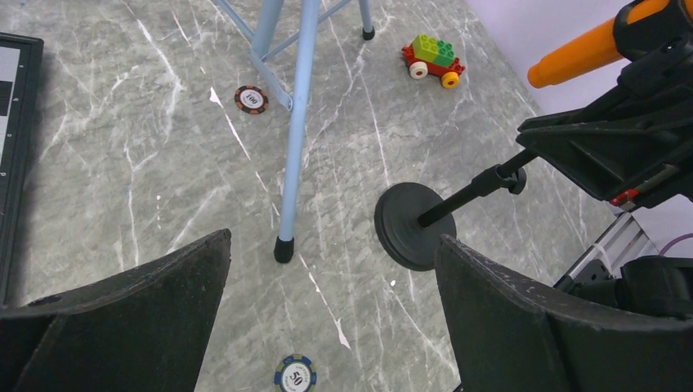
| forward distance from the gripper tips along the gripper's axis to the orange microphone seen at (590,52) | 19.2 cm |
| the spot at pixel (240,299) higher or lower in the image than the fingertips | lower |
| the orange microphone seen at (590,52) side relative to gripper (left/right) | right |
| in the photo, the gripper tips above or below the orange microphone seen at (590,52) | below |
